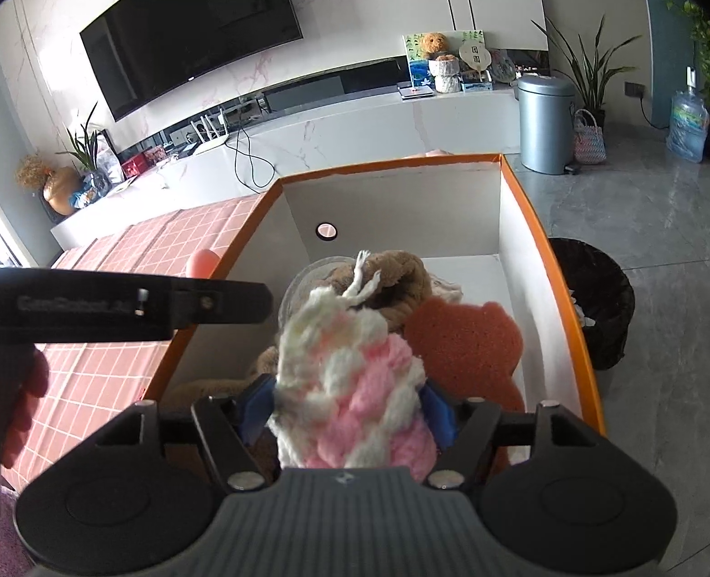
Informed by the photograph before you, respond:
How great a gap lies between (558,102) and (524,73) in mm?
369

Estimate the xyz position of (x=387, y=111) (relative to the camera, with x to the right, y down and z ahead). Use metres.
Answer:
(0.137, -0.743, 1.289)

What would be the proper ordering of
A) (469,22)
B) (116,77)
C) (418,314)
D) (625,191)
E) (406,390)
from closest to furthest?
(406,390) < (418,314) < (625,191) < (469,22) < (116,77)

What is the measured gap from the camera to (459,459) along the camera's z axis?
6.7 cm

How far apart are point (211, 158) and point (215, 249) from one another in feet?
4.140

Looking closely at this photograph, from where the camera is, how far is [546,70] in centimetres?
120.8

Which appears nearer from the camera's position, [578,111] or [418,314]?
[418,314]

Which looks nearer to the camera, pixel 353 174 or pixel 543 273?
pixel 543 273

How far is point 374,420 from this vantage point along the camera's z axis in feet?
0.366

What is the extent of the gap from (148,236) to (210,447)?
675mm

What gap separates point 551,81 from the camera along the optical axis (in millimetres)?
961

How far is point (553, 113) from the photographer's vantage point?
3.257ft

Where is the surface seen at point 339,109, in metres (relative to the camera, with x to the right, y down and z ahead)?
(-0.064, -0.787, 1.358)

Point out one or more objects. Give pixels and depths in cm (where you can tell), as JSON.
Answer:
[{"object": "rust-coloured sponge", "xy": [466, 341], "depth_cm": 19.9}, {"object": "brown braid", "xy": [398, 272]}, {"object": "black waste bin", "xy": [593, 304], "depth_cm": 50.0}]

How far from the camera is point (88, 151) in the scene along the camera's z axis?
153.9cm

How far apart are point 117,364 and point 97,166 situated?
86.50 inches

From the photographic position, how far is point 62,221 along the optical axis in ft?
5.838

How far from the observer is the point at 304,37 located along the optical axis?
126.8cm
